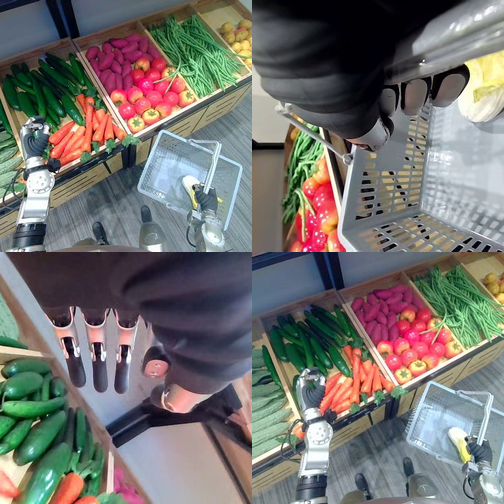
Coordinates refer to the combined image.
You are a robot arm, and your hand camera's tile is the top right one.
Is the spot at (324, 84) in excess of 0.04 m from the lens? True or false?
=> True
